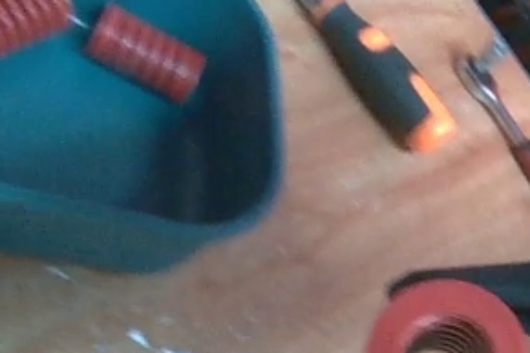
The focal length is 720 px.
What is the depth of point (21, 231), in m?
0.271
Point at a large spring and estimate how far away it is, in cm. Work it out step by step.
Position in the image: (132, 46)
Edges: (96, 26), (196, 84)
Apparent size = sqrt((196 - 96)^2 + (84 - 26)^2) = 116 px
Physical size: about 5.4 cm
Distance from the camera = focal length * physical size / apparent size = 720 * 5.4 / 116 = 33.5 cm
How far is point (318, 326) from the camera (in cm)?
37.3
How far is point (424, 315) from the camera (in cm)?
13.1
